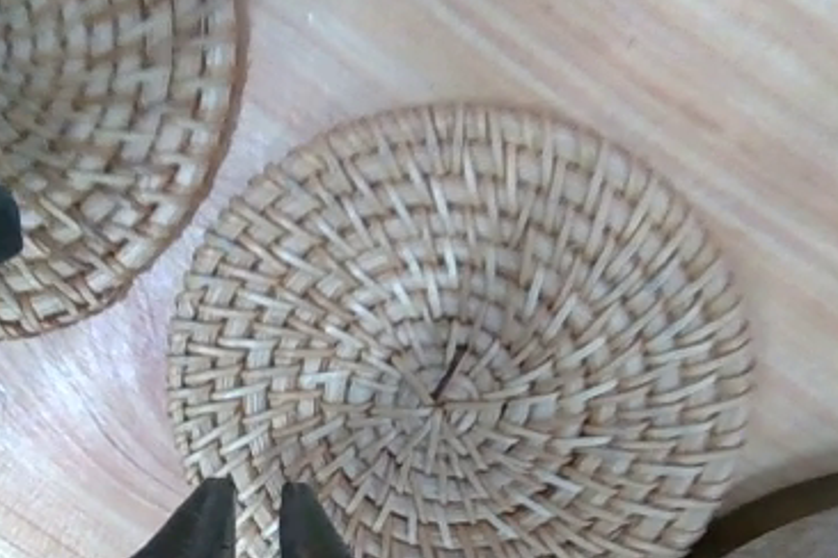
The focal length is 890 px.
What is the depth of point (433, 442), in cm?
15.5
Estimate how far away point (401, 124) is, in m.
0.143
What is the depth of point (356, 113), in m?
0.148
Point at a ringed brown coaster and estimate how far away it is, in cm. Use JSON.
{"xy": [461, 319], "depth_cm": 14.9}
